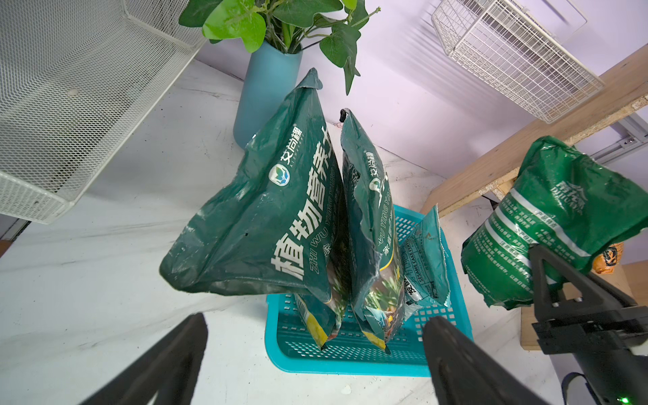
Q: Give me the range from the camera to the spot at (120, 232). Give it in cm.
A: 32.8 cm
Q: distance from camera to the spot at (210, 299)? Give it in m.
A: 0.338 m
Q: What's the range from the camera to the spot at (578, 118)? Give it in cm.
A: 37.7 cm
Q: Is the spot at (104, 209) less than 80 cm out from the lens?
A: yes
